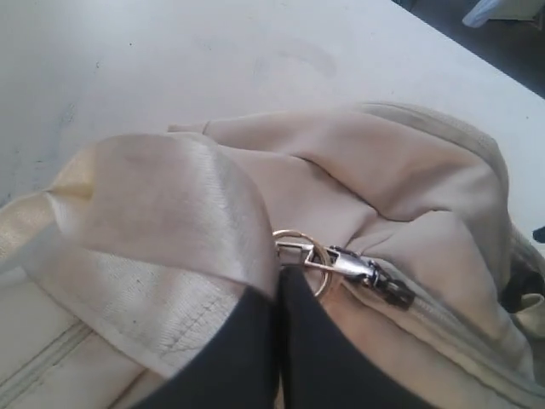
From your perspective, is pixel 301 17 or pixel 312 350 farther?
pixel 301 17

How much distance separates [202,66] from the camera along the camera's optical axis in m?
0.389

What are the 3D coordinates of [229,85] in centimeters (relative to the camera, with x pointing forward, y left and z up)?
(38.9, 3.8, 9.2)

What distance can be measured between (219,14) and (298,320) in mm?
399

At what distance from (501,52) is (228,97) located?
1.759 metres

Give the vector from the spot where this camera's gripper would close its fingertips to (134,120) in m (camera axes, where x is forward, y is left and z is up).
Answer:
(0.222, 0.112, 0.085)

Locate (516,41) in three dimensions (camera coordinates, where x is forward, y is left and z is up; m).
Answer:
(1.822, -1.056, 0.620)

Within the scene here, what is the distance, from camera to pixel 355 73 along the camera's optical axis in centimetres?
44.4

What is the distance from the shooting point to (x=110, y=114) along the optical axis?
33.7cm

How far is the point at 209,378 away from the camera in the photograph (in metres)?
0.067

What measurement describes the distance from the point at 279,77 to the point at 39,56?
0.680 ft

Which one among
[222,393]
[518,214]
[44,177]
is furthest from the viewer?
[518,214]

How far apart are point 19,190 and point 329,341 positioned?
0.280 metres

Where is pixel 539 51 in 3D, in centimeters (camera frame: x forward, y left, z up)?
(184.0, -116.7, 58.2)

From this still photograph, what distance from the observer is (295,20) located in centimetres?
45.7

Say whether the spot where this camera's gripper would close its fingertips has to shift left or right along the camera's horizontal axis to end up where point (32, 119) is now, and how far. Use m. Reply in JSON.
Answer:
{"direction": "left", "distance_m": 0.180}

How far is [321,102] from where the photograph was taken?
411mm

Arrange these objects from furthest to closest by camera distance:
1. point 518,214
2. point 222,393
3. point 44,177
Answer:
1. point 518,214
2. point 44,177
3. point 222,393

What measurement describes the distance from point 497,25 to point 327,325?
2124mm

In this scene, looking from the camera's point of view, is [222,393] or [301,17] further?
[301,17]

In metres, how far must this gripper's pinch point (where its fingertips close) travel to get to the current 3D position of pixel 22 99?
0.294

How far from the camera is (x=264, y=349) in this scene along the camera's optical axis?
0.258 feet

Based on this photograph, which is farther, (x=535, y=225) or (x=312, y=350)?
(x=535, y=225)

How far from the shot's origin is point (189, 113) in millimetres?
361

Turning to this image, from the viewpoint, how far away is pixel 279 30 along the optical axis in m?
0.442

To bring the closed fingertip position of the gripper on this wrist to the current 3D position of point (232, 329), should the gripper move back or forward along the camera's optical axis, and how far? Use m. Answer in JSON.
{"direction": "back", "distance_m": 0.036}
